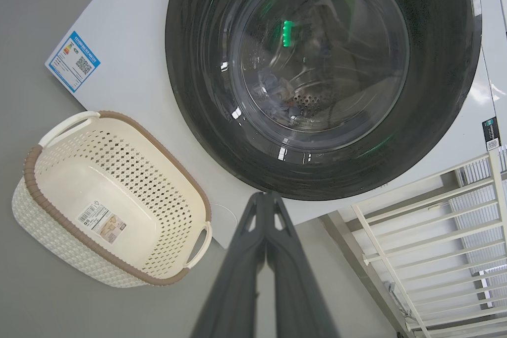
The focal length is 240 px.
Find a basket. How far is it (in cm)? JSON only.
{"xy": [110, 202], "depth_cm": 47.5}
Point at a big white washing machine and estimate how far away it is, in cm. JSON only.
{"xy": [317, 91], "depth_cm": 43.8}
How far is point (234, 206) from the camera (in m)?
0.575
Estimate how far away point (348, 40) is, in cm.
39.1
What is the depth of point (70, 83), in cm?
47.0
